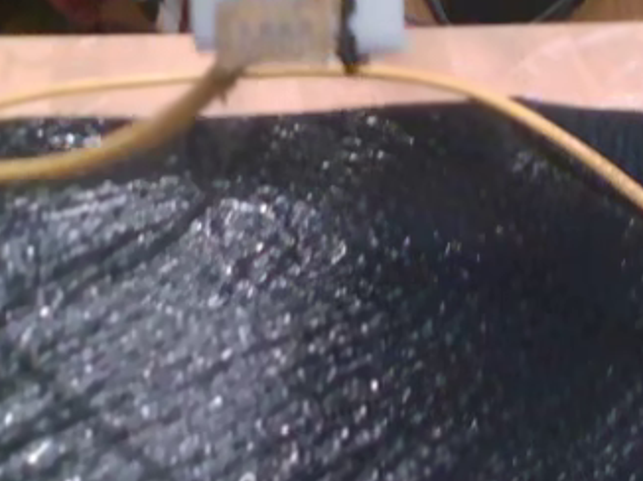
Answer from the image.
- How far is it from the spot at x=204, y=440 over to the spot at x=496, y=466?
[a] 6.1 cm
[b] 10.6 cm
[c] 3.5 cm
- [b]
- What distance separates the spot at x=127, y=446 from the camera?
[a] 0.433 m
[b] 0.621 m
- [a]
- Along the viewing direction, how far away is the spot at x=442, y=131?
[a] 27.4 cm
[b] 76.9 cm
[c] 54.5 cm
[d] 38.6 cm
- [c]
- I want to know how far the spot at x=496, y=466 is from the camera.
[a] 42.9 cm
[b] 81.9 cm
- [a]
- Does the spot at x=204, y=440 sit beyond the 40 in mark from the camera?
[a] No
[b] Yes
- [a]
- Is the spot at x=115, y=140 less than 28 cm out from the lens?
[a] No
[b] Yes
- [a]
